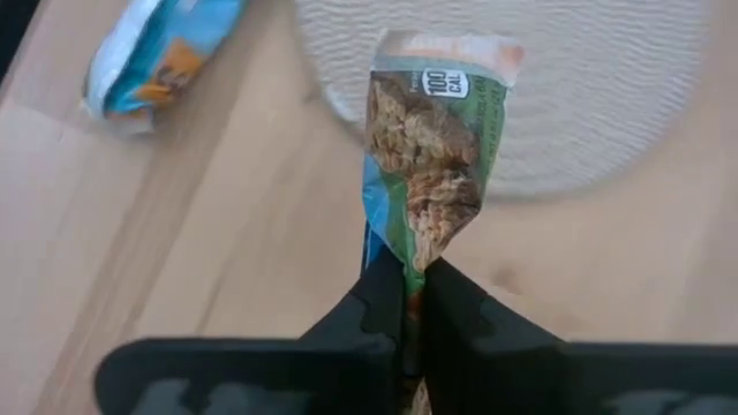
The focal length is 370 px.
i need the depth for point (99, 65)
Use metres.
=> 0.139
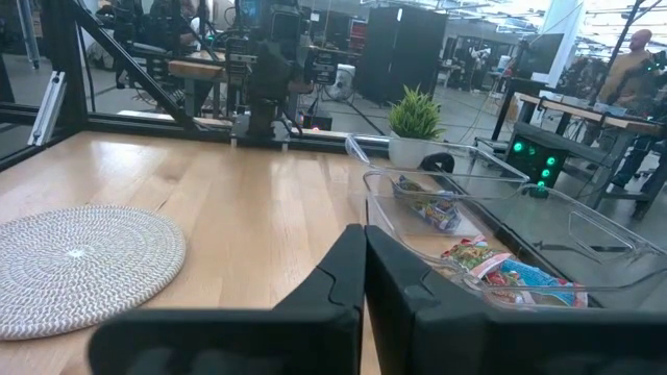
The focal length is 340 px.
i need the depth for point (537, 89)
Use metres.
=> 3.377
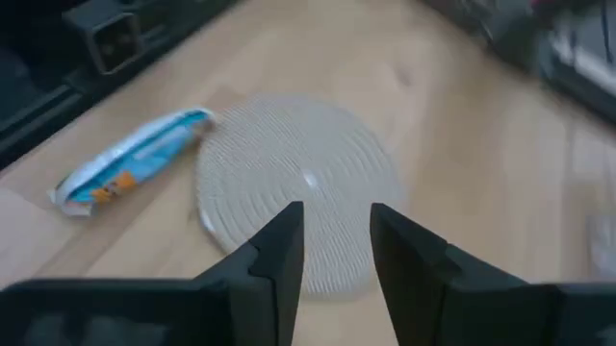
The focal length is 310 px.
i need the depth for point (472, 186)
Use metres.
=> 0.353
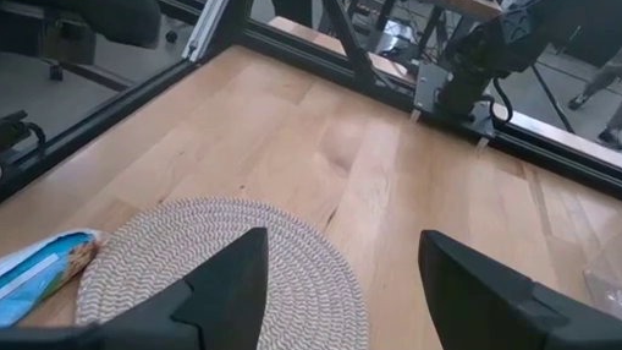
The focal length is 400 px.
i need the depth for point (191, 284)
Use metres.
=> 0.071
